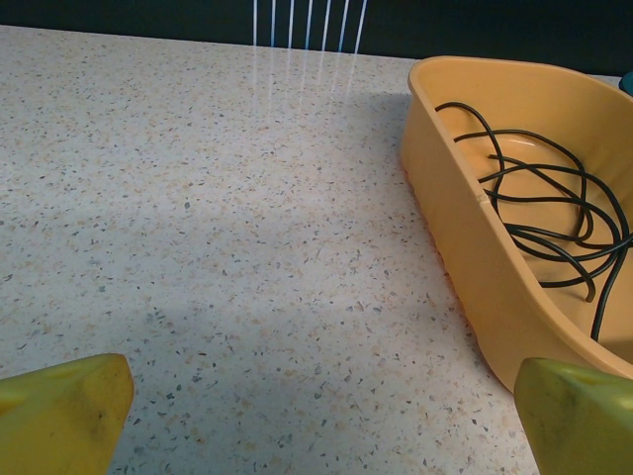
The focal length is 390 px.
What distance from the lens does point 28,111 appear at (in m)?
0.28

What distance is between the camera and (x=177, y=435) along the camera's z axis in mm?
151

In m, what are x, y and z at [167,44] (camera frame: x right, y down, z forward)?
(-0.149, -0.193, 0.382)

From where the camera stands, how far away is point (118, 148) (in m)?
0.26

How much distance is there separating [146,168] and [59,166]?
5.4 centimetres

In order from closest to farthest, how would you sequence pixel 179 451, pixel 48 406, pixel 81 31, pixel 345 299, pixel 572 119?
pixel 48 406 → pixel 179 451 → pixel 345 299 → pixel 572 119 → pixel 81 31

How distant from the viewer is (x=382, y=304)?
0.670ft

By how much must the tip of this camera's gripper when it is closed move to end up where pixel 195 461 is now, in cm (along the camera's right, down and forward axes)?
(-4.7, 5.1, 5.2)

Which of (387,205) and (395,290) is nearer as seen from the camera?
(395,290)

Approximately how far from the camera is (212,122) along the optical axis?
0.30 m

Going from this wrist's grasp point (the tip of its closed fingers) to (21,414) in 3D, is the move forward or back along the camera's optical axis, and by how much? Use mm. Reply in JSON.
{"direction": "back", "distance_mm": 29}

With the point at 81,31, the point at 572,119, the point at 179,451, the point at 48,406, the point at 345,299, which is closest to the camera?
the point at 48,406

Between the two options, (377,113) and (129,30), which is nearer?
(377,113)

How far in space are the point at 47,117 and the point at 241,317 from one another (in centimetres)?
22.3

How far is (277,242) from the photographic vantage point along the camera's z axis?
22.4 centimetres

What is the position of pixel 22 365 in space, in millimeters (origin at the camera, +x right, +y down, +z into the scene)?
(-125, 54, 161)

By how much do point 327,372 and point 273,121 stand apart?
0.686 feet

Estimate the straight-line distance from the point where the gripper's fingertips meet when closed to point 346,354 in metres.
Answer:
0.09

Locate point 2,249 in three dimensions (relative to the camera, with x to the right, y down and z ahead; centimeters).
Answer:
(-16.4, 0.7, 19.8)

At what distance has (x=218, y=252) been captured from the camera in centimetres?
21.4

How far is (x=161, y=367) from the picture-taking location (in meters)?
0.17

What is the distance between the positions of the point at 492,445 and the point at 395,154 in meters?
0.20

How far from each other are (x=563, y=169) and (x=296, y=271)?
0.23 metres

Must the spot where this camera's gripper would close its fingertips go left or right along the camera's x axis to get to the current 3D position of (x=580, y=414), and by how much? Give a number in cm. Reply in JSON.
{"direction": "right", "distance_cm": 4.8}

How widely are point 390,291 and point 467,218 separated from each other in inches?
2.25

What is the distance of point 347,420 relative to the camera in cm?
16.2

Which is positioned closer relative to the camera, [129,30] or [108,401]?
[108,401]
